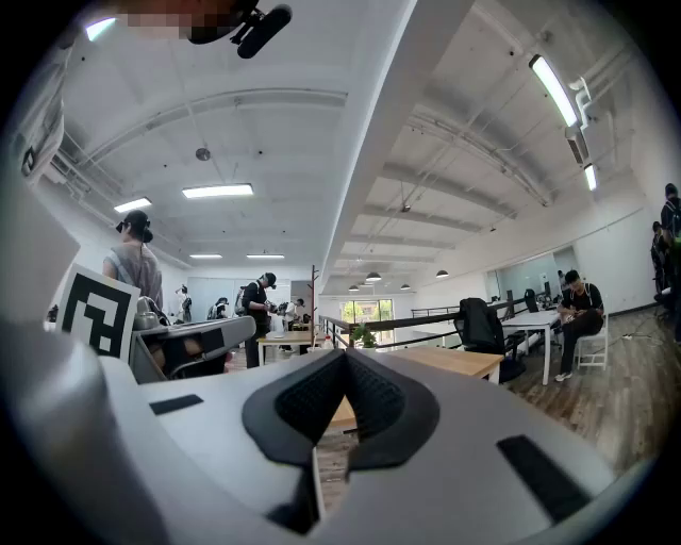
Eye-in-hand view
- table in frame: Yes
